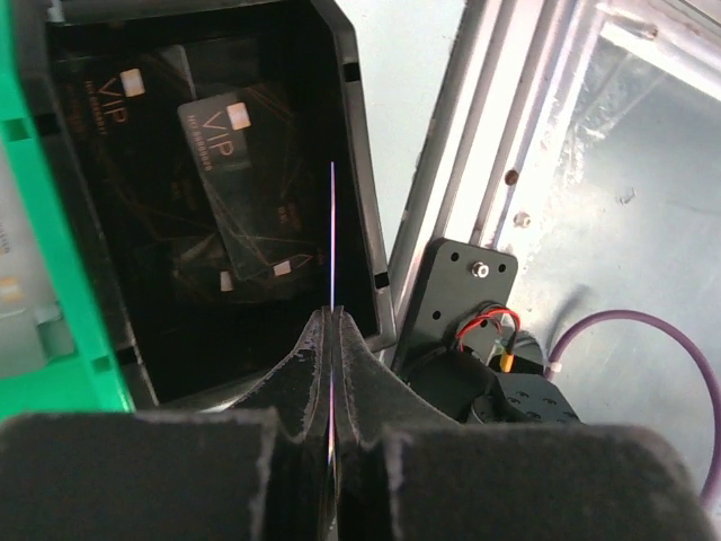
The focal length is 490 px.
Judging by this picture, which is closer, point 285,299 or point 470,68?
point 285,299

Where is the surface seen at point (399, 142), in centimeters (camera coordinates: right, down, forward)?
(2.3, -7.8, 29.7)

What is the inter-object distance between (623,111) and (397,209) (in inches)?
7.46

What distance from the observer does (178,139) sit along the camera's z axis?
22.5 cm

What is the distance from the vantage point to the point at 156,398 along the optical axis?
7.70 inches

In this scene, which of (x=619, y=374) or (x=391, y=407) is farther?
(x=619, y=374)

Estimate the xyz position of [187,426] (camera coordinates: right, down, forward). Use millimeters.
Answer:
(-12, 11, 33)

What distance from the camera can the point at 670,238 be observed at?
410mm

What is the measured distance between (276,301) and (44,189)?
0.13 m

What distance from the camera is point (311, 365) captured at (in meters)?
0.10

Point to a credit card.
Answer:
(331, 225)

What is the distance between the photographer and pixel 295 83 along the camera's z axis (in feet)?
0.76

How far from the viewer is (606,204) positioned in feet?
1.22

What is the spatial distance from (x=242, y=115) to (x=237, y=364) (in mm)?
116

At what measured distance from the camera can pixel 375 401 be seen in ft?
0.27

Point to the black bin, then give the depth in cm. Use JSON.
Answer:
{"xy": [368, 225], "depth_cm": 21.3}

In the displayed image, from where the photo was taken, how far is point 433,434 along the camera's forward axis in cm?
3.3

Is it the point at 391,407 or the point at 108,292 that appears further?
the point at 108,292

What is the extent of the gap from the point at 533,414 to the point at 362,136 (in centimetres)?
14.8
